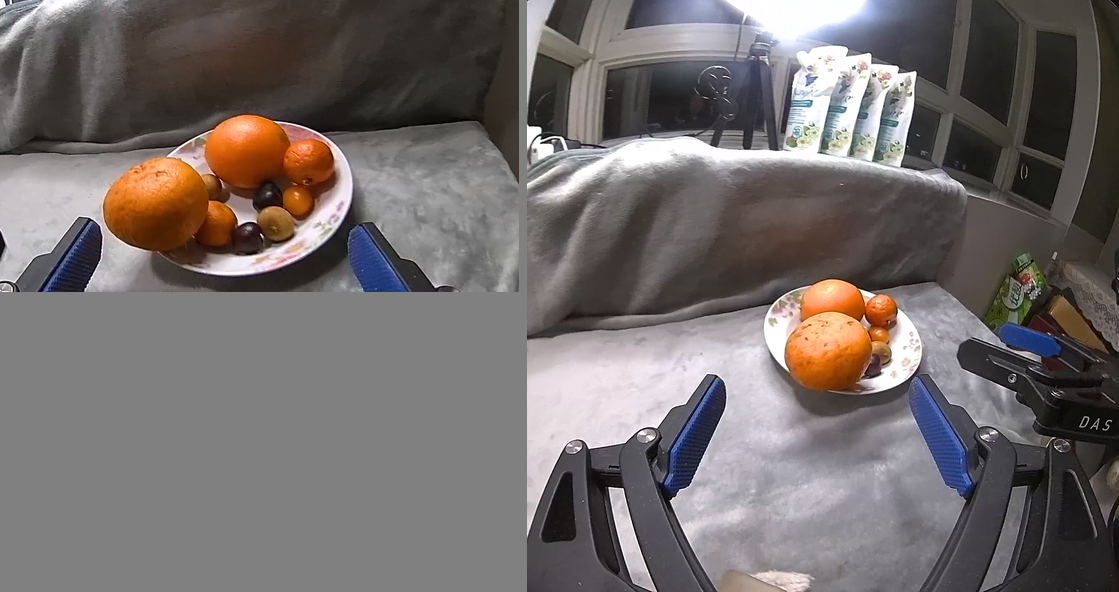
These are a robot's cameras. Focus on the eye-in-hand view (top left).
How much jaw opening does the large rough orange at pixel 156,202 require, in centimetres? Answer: 6.8 centimeters.
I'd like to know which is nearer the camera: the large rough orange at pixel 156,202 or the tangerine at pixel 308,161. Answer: The large rough orange.
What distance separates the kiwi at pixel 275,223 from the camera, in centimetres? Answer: 23.4 centimeters.
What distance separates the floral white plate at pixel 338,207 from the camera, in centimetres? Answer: 22.9 centimeters.
